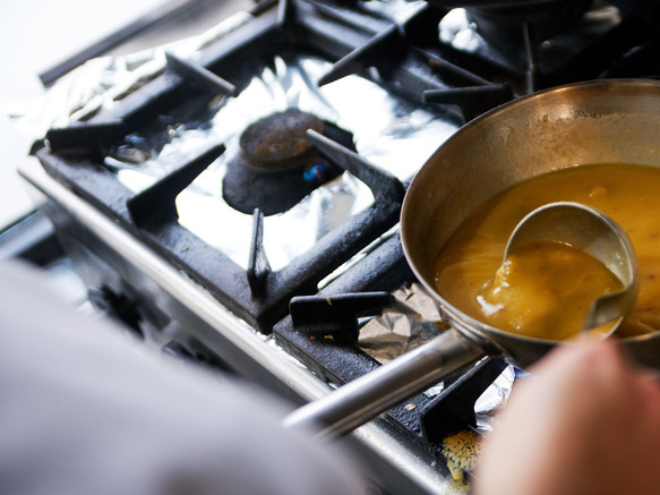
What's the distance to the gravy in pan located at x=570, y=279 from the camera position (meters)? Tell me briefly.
Depth: 0.771 metres.
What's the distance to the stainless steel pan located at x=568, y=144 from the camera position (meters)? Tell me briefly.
Depth: 0.865 metres.
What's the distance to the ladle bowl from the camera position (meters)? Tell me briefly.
Depth: 0.774 metres.
